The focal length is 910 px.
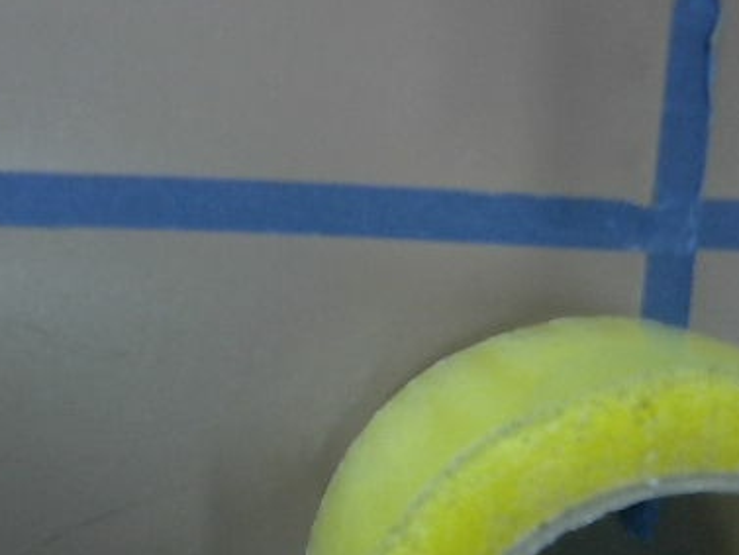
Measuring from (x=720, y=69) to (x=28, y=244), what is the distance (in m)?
0.144

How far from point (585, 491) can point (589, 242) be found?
78 millimetres

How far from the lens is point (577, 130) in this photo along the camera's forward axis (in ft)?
0.623

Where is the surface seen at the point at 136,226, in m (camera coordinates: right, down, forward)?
(-0.047, -0.010, 0.179)

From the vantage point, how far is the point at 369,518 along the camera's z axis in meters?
0.138

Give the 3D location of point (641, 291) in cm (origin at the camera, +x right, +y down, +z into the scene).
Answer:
(5.6, 0.3, 19.4)

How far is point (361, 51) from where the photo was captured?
183 mm

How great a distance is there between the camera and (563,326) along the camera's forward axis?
18.2 cm

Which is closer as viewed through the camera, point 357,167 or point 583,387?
point 583,387

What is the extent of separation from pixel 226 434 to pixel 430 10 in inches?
3.72

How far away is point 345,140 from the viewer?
0.184 metres

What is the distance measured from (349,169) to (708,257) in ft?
0.253

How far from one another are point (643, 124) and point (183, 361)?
10.5 centimetres

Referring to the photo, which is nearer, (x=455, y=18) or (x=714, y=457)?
(x=714, y=457)

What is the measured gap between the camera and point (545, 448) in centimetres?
12.4

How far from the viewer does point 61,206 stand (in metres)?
0.177

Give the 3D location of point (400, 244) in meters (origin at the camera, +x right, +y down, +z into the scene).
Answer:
(0.006, -0.007, 0.187)

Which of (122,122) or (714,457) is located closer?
(714,457)

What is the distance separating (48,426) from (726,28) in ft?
0.523

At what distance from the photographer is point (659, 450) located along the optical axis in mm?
124

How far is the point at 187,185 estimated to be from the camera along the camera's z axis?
0.180 meters
